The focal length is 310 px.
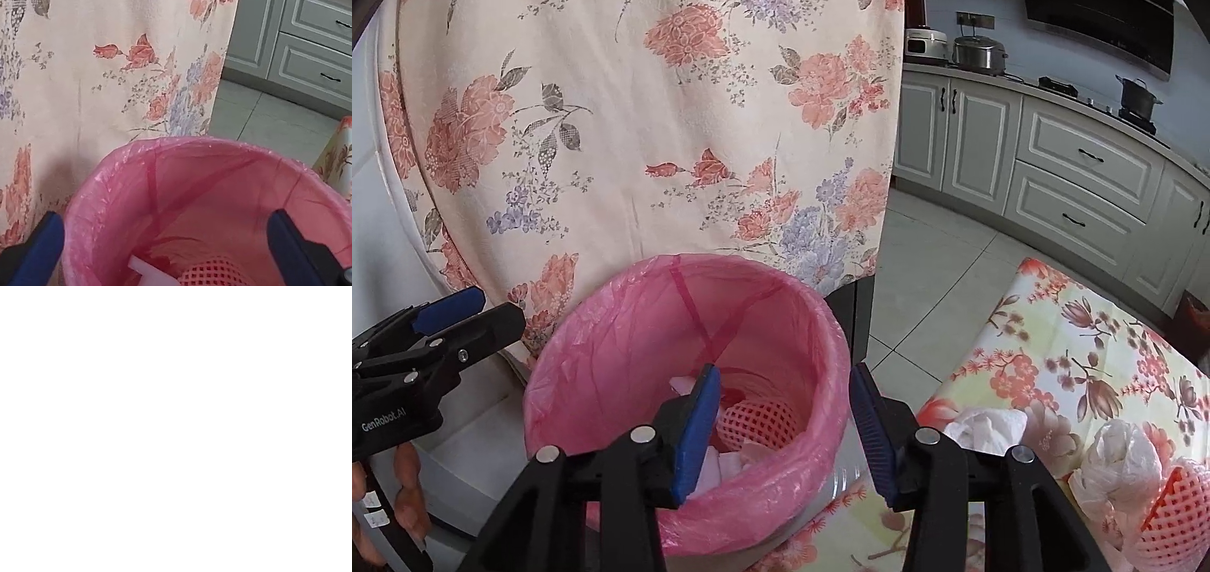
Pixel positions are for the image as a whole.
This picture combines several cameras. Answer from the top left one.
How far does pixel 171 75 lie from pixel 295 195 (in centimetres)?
24.2

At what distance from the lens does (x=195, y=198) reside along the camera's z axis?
341 millimetres

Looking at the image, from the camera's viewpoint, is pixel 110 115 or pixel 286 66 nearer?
pixel 110 115

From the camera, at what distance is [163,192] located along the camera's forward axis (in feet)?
1.088

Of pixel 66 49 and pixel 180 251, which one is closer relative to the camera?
pixel 66 49

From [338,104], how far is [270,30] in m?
0.605

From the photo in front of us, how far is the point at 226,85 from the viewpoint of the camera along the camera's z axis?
191.1 centimetres

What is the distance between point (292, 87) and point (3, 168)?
5.972 ft

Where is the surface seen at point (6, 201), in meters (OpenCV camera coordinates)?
(-0.115, 0.041, 0.184)

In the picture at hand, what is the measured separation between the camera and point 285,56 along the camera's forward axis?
1678mm

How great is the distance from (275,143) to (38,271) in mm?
1511

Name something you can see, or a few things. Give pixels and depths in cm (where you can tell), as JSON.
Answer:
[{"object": "pink liner", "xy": [167, 151], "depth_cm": 29.5}, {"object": "pink foam net", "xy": [207, 278]}]

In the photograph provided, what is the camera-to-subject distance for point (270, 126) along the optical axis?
1.605 m

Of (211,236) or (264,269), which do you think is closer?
(264,269)

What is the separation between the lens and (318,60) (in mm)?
1597

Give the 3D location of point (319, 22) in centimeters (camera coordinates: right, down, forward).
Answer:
(79.9, -66.4, 147.9)

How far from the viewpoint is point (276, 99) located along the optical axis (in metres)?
1.847

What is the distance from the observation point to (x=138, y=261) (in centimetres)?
33.8
